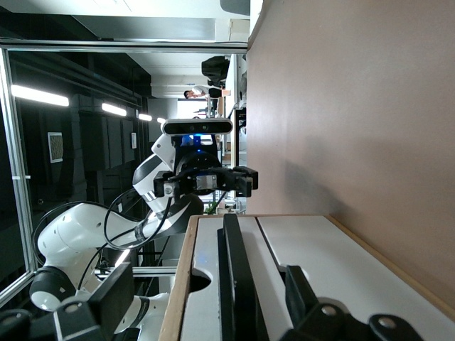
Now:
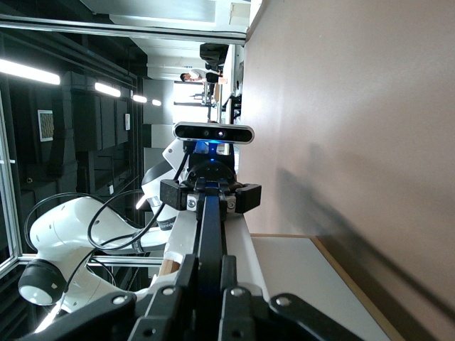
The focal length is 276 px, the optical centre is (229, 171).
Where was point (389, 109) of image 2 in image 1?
[389, 75]
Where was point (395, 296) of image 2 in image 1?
[409, 246]
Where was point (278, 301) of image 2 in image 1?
on the gripper
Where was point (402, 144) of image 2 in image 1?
[403, 104]
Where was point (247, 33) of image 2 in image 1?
[249, 41]
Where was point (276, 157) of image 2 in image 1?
[285, 151]
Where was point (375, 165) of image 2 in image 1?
[380, 130]
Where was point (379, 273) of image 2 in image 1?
[393, 229]
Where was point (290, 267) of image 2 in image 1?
[306, 236]
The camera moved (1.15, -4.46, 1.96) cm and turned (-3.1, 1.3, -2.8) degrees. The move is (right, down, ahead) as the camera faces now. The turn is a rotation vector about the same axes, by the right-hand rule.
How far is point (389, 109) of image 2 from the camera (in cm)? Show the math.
Match in image 1: (389, 75)
Lens distortion: small
Without the rotation = (389, 75) rotated by (3.1, -1.3, 2.8) degrees = (389, 67)
Parallax in y = 67 - 109 = -42 px
Pixels from centre = 67 - 171 = -104 px
Depth = (focal length × move down - pixels from centre × move ahead) / parallax = (276 × (-4.46) - (-104) × 1.96) / (-42) = (-1230.96 - (-203.84)) / (-42) = -1027.12 / (-42) = 24.5 cm
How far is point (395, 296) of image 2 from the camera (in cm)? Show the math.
Match in image 1: (409, 246)
Lens distortion: small
Without the rotation = (409, 246) rotated by (3.1, -1.3, 2.8) degrees = (394, 238)
Parallax in y = 238 - 296 = -58 px
Pixels from centre = 238 - 171 = 67 px
Depth = (focal length × move down - pixels from centre × move ahead) / parallax = (276 × (-4.46) - 67 × 1.96) / (-58) = (-1230.96 - 131.32) / (-58) = -1362.28 / (-58) = 23.5 cm
